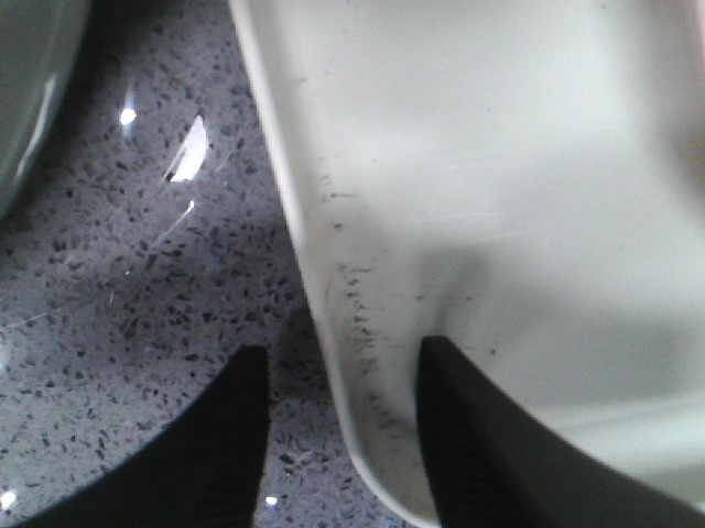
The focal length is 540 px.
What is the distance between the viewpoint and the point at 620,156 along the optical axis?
122 mm

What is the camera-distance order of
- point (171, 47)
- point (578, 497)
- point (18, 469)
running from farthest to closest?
point (18, 469) > point (171, 47) > point (578, 497)

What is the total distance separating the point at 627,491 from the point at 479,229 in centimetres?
6.7

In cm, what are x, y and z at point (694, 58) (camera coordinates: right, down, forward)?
(7.5, -3.9, 11.6)

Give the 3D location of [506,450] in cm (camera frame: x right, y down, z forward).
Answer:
(2.3, 2.9, 7.6)

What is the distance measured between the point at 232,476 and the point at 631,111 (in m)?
0.109

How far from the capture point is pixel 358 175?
12.3cm

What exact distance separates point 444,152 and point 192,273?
64 mm

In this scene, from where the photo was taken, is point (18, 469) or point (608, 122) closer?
point (608, 122)

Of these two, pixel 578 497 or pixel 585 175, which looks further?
pixel 585 175

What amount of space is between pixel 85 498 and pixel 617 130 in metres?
0.120

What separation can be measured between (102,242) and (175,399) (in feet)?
0.137

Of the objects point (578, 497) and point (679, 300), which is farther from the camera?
point (679, 300)

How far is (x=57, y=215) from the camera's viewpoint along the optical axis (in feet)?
0.415

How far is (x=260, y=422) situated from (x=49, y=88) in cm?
8.3

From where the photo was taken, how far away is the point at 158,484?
0.066 m

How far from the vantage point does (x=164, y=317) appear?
12.9 cm

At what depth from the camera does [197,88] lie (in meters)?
0.118

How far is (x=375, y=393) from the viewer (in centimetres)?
12.8

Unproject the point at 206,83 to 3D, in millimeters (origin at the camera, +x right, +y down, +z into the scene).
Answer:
(-29, -34, 118)

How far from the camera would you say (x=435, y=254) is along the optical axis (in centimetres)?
12.5

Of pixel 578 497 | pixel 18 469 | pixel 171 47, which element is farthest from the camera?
pixel 18 469

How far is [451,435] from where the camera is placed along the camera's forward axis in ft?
0.313
